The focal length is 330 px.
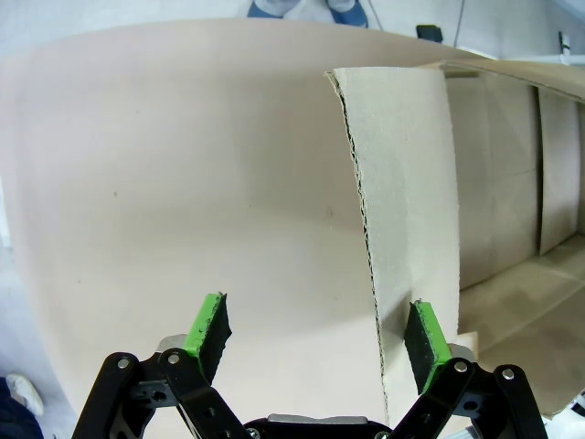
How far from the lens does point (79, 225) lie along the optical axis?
10.24 inches

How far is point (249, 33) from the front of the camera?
24.7 cm

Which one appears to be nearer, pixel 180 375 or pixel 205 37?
pixel 180 375

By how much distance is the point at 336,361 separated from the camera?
13.98 inches

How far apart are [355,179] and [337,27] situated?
141mm

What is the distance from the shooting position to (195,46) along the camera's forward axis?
24.1cm

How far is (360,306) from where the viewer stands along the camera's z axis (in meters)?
0.340

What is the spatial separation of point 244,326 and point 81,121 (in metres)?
0.247

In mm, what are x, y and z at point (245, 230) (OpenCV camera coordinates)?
(-42, 5, 293)

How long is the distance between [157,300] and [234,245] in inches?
3.69

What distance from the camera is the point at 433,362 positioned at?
0.327ft

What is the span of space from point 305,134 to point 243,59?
8.4 cm

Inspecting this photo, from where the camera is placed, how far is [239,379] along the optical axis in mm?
336

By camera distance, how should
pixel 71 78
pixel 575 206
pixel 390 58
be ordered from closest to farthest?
pixel 71 78, pixel 390 58, pixel 575 206

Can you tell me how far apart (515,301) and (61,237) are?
1.526ft

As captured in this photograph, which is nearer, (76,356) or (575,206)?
(76,356)

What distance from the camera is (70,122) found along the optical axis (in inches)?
9.23

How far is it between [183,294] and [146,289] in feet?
0.118

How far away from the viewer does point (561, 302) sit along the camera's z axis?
26.6 cm

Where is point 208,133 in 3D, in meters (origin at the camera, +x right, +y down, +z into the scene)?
(-0.070, -0.076, 0.264)

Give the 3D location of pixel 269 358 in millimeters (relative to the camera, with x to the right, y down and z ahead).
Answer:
(-25, 143, 336)

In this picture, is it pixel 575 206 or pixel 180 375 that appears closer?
pixel 180 375

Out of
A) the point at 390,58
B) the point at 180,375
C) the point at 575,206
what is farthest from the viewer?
the point at 575,206
